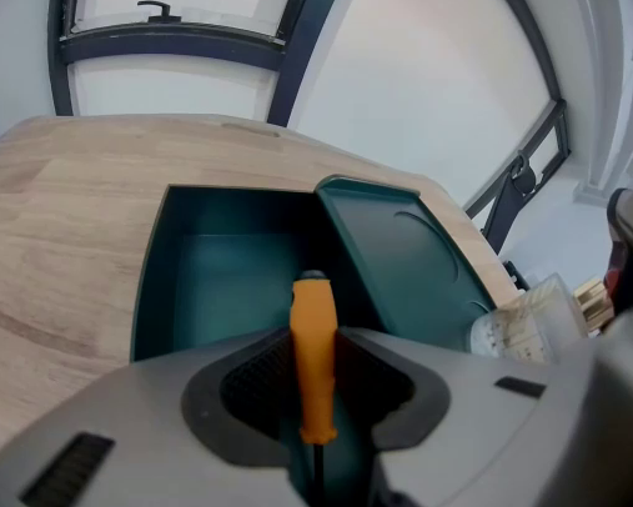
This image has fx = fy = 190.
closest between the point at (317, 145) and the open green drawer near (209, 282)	The open green drawer near (209, 282).
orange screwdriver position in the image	(315, 316)
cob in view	0.
